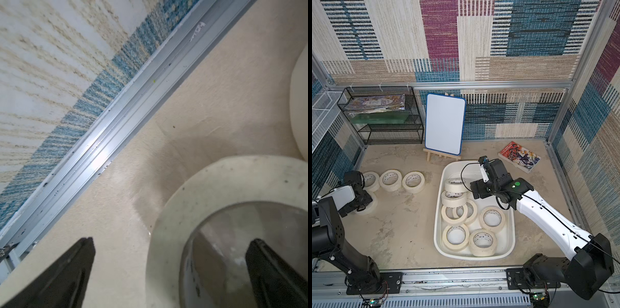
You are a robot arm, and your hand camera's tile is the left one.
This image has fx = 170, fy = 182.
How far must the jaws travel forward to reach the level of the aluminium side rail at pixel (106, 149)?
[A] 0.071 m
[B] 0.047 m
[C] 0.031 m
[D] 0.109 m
[D]
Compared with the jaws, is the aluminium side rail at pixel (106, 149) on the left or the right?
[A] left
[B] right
[A]
